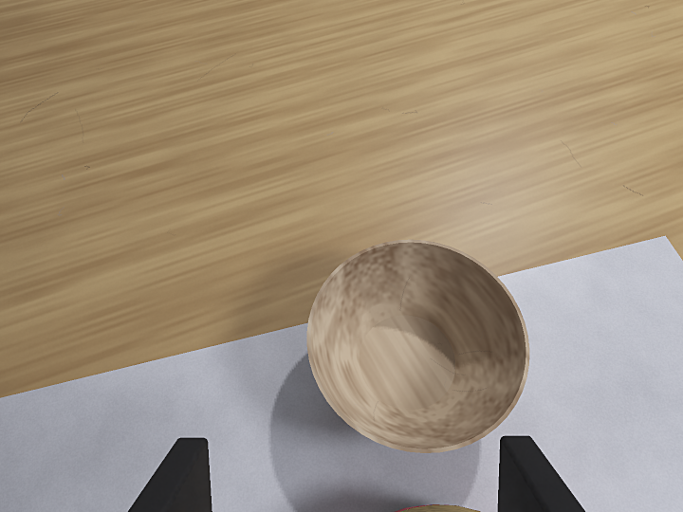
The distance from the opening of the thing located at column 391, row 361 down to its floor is 3 cm.
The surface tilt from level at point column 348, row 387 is 57°.
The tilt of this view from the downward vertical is 29°.
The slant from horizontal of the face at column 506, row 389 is 67°.
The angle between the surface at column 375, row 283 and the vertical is 31°.
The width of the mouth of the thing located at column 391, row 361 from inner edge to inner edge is 8 cm.
